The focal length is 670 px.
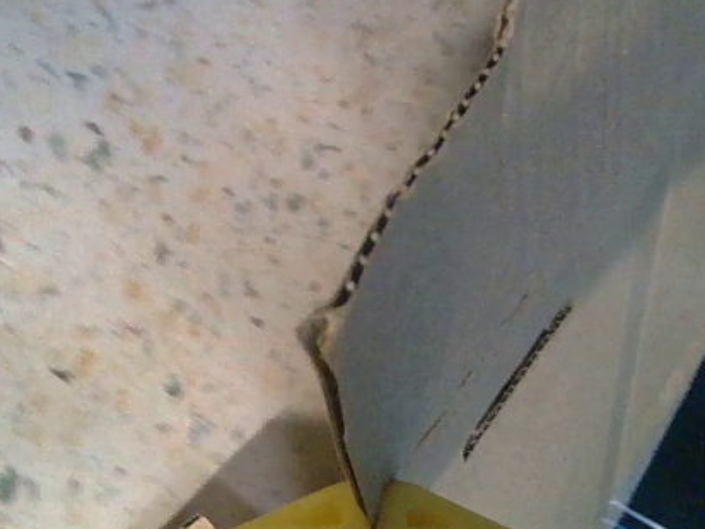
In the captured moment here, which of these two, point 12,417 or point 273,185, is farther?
point 273,185

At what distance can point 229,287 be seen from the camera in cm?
10.5

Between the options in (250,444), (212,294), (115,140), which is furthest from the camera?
(250,444)

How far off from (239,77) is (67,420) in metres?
0.052

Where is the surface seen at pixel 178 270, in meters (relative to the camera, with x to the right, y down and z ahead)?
(-0.025, 0.001, 0.096)

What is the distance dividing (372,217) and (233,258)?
34 mm

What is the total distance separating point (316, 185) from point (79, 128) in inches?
1.71

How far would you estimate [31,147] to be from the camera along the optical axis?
0.242ft

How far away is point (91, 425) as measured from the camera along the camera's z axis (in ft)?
0.306

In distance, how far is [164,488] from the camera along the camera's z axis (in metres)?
0.109

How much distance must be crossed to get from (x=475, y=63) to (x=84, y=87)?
0.278ft

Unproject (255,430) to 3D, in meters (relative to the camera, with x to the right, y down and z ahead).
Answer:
(-0.018, 0.031, 0.123)

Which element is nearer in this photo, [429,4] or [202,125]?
[202,125]

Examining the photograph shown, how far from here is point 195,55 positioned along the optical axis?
86 mm

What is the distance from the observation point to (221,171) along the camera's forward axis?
95mm

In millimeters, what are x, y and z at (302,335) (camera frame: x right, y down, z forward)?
(-9, 13, 124)

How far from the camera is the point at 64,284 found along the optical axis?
8.3 cm

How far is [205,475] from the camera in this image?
0.116 metres

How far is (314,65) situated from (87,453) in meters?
0.066

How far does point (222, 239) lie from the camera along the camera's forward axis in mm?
100

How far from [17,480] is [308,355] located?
55mm

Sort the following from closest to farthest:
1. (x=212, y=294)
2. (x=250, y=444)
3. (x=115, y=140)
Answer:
(x=115, y=140), (x=212, y=294), (x=250, y=444)

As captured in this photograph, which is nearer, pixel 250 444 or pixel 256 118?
pixel 256 118
